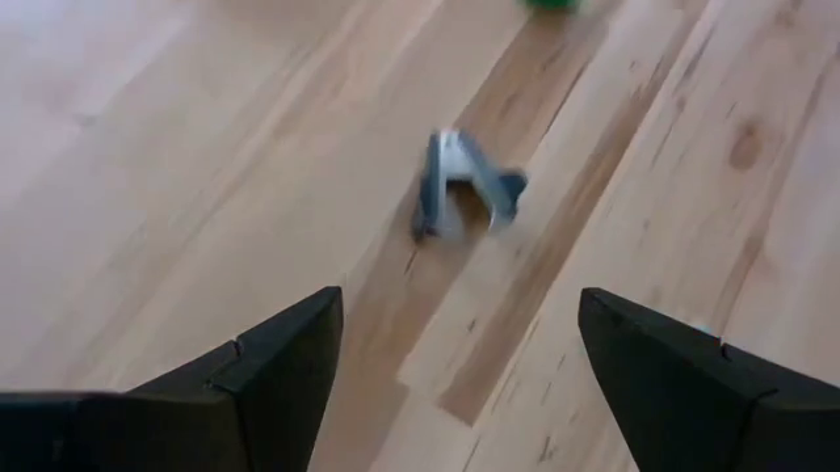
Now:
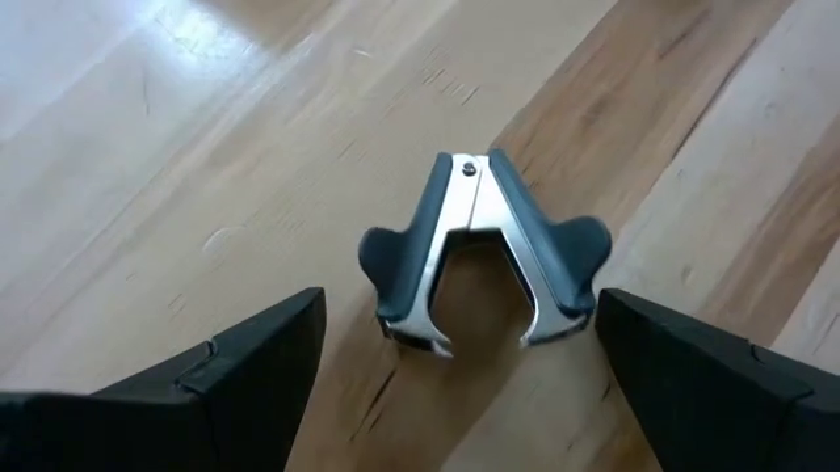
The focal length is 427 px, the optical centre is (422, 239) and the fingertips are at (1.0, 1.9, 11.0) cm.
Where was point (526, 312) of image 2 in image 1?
[484, 216]
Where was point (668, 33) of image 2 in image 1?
[547, 55]
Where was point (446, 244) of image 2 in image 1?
[444, 187]
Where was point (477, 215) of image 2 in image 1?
[458, 169]
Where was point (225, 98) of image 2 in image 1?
[277, 84]
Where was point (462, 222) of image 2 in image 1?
[451, 174]
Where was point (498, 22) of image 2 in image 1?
[450, 47]
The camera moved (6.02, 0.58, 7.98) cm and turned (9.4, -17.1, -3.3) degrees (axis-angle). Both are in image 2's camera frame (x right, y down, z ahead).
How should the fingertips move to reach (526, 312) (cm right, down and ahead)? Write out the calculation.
In image 1: (484, 216)
Lens distortion: small
Without the rotation = (484, 216) rotated by (-9.4, 17.1, 3.3) degrees = (625, 296)
Parallax in x = 625 - 526 = 99 px
Pixels from centre = 625 - 422 = 203 px
Depth = (focal length · move right - pixels from centre · move ahead) / parallax = (427 · 6.02 - 203 · 7.98) / 99 = (2570.54 - 1619.94) / 99 = 950.6 / 99 = 9.6 cm
Right of the camera = (x - centre x) · depth / focal length = (526 - 422) · 9.6 / 427 = 2.3 cm
Down from the camera = (y - centre y) · depth / focal length = (312 - 239) · 9.6 / 427 = 1.6 cm
From the fingertips = (right, down, depth) - fingertips = (2.3, 1.6, 9.6) - (1.0, 1.9, 11.0) = (1.3, -0.3, -1.4) cm
Between the fingers? yes
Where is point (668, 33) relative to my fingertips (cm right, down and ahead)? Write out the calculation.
In image 1: (547, 55)
Lens distortion: small
Without the rotation = (547, 55) rotated by (-9.4, 17.1, 3.3) degrees = (701, 125)
Parallax in y = 125 - 33 = 92 px
Pixels from centre = 125 - 239 = -114 px
Depth = (focal length · move down - pixels from centre · move ahead) / parallax = (427 · 0.58 - (-114) · 7.98) / 92 = (247.66 - (-909.72)) / 92 = 1157.38 / 92 = 12.6 cm
Right of the camera ≈ 7.4 cm
Down from the camera ≈ -6.2 cm
From the fingertips = (right, down, depth) - fingertips = (7.4, -6.2, 12.6) - (1.0, 1.9, 11.0) = (6.4, -8.1, 1.6) cm
Between the fingers? no
